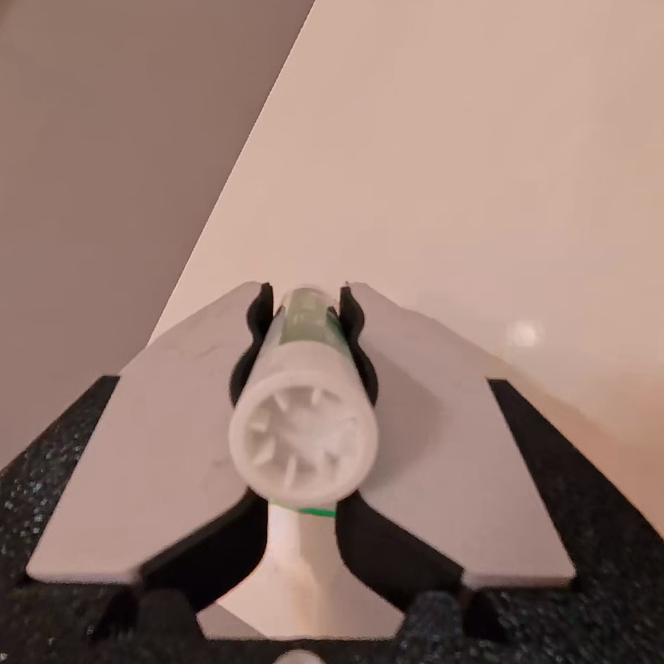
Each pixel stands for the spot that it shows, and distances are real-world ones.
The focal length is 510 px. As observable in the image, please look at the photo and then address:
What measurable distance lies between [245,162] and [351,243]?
58mm

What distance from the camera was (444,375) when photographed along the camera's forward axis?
9.6cm

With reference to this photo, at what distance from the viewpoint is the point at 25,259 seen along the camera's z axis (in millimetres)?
221

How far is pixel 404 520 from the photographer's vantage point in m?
0.069

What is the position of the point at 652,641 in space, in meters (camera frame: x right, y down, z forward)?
(0.035, 0.034, 0.058)

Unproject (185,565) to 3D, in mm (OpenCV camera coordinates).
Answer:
(-19, 30, 64)

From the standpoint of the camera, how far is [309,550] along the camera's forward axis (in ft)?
0.536

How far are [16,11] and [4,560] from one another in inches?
12.06

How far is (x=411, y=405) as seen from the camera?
0.089 m

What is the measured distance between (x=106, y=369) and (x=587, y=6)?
219mm

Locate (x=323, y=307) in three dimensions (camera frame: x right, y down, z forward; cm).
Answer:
(-0.2, -0.5, 10.6)

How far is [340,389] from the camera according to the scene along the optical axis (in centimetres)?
6.2

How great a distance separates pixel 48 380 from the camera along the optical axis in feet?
0.666

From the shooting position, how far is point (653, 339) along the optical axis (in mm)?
155

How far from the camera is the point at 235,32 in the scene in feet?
0.726
